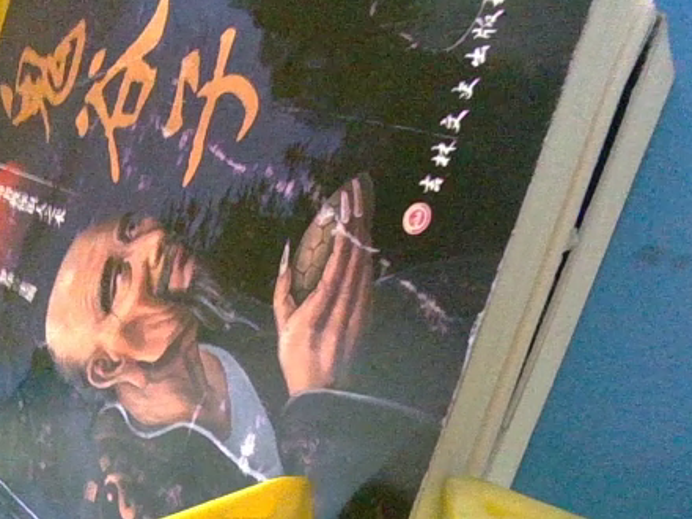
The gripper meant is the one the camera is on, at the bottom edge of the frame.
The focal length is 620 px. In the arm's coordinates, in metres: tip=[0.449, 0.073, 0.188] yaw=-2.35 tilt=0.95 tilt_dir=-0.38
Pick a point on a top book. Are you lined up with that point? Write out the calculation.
Top book: pixel (263, 224)
Spot straight below the gripper: (376, 507)
Offset right in the picture ~ -0.022 m
Offset up in the picture ~ 0.052 m
Picture right, in the arm's axes = (cos(yaw), sin(yaw)) = (cos(-2.35), sin(-2.35)) = (-0.703, -0.711)
Picture up, in the arm's axes = (-sin(yaw), cos(yaw)) = (0.711, -0.703)
Move = offset right * picture right + offset up * picture up = -0.022 * (-0.703, -0.711) + 0.052 * (0.711, -0.703) = (0.052, -0.021) m
Target = tip + move = (0.449, 0.073) + (0.052, -0.021) = (0.501, 0.052) m
Distance to move = sqrt(0.052**2 + (-0.021)**2) = 0.056 m
Lined up (within 0.02 m)? 0.056 >= 0.02, so no
